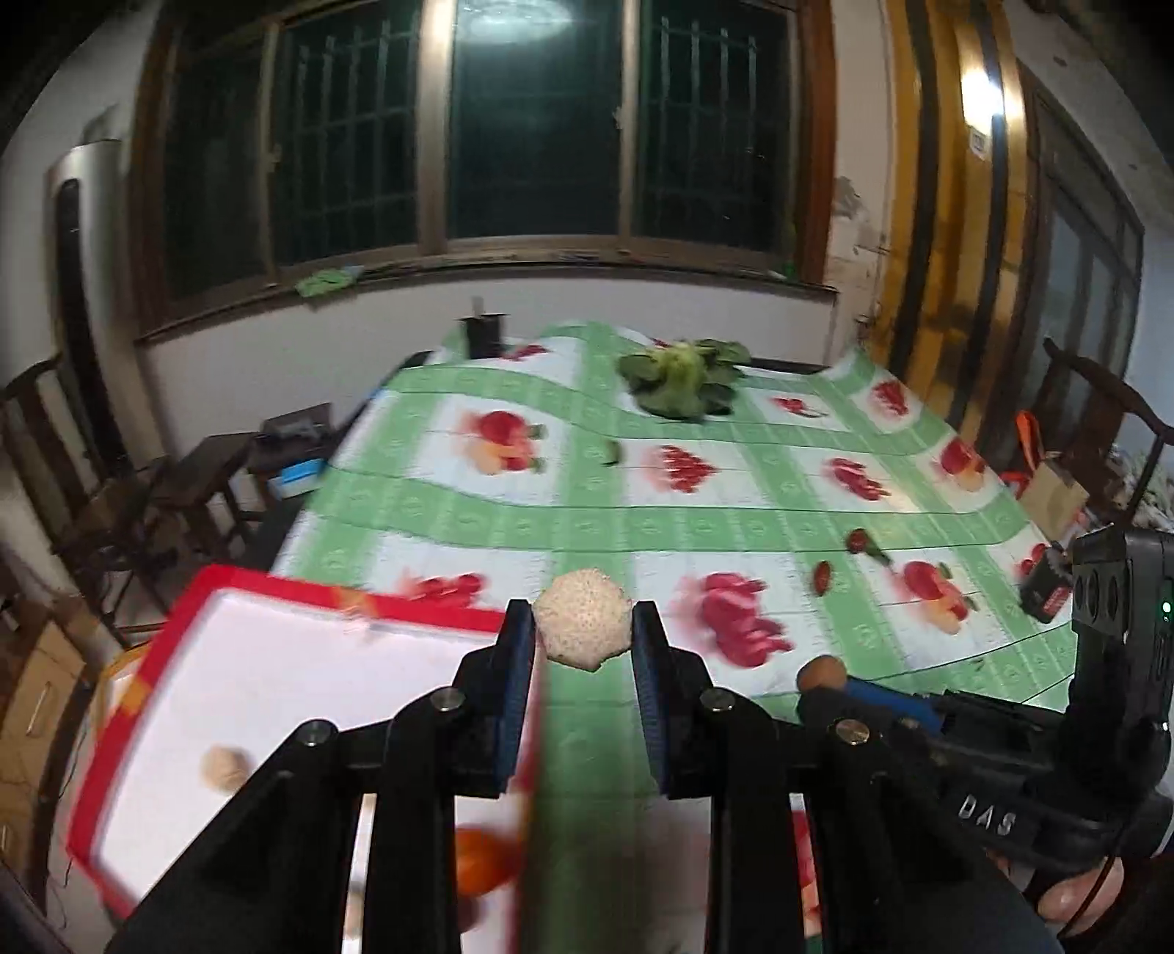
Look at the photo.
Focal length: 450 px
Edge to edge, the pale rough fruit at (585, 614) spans 1.0 inches.
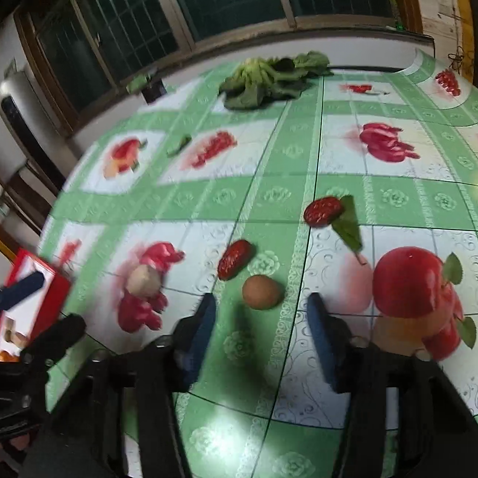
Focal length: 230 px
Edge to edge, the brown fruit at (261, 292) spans 0.9 inches.
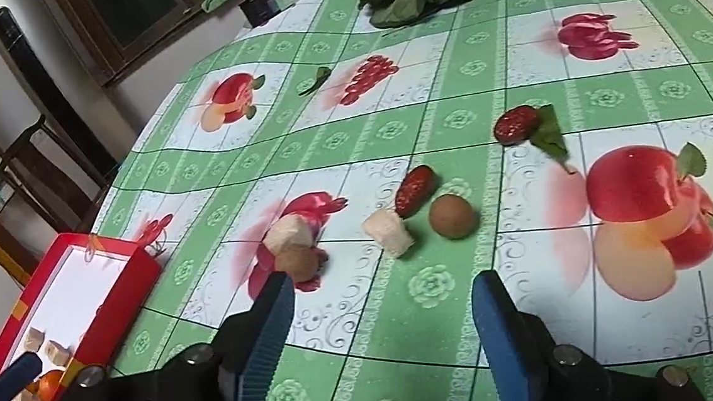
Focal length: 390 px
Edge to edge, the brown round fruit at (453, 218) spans 0.9 inches.
